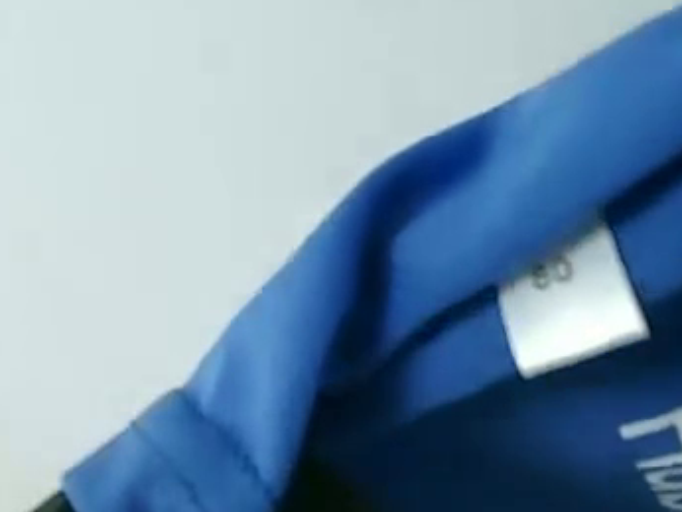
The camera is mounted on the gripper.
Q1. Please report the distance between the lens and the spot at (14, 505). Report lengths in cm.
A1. 65.1 cm

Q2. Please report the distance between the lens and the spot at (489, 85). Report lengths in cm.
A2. 51.1 cm

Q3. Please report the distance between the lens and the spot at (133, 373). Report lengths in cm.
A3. 59.4 cm

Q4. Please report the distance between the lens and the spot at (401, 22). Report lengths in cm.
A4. 47.9 cm

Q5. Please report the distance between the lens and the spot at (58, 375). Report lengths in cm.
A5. 58.5 cm

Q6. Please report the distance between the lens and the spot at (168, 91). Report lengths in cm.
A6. 47.8 cm

